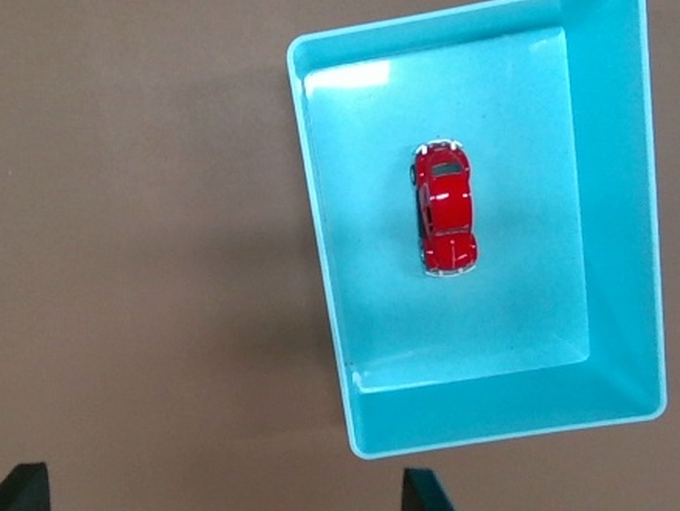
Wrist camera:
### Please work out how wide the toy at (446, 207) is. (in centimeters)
4.3 cm

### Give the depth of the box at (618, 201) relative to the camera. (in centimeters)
46.2 cm

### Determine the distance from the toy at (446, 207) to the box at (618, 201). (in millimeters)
129 mm

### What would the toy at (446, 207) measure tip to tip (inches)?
4.4 in

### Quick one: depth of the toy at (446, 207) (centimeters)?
49.1 cm

